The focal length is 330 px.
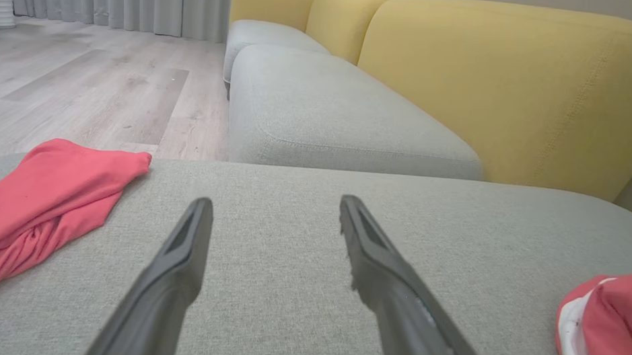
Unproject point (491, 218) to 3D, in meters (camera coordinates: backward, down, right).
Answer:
(-0.450, 0.052, 0.224)

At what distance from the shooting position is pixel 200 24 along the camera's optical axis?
10.975 feet

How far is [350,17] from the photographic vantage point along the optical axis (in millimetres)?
1781

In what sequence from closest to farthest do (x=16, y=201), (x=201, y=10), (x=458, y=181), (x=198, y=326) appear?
(x=198, y=326), (x=16, y=201), (x=458, y=181), (x=201, y=10)

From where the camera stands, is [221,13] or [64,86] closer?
[64,86]

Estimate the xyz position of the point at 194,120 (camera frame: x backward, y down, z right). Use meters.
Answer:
(-1.484, -0.267, -0.565)

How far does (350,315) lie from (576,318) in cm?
17.5

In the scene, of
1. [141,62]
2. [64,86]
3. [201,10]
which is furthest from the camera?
[201,10]

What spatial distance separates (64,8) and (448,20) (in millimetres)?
3615

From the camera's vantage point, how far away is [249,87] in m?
0.96

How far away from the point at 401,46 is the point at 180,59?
1.84 meters

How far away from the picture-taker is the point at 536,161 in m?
0.78

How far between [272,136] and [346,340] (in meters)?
0.49

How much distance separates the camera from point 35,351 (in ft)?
0.58

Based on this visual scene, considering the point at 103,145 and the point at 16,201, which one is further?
the point at 103,145

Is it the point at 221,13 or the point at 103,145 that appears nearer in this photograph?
the point at 103,145

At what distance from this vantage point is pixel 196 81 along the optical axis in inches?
79.75

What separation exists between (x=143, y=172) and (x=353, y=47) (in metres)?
1.58

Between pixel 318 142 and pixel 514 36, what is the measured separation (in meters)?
0.57

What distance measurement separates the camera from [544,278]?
1.168ft

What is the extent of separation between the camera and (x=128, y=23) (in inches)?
123.16

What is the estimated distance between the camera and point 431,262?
0.34 metres

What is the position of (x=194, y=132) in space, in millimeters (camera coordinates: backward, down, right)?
(-1381, -198, -526)
